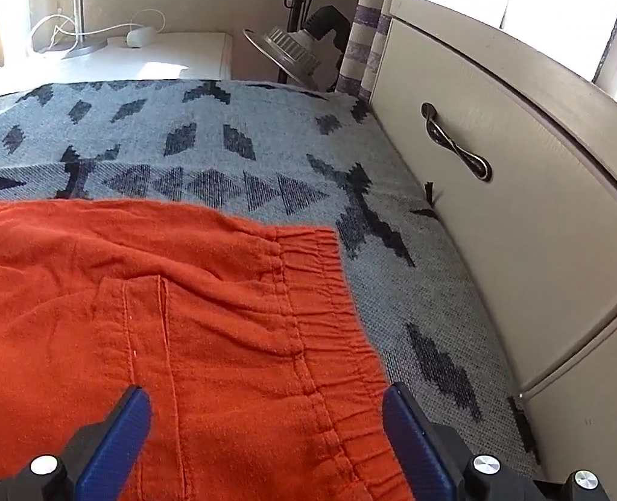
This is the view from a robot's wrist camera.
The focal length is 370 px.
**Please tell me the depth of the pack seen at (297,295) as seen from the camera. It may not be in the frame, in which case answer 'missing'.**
missing

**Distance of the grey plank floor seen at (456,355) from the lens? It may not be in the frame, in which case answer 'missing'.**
missing

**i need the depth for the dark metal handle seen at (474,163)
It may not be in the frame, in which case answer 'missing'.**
274 mm

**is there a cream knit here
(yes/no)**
no

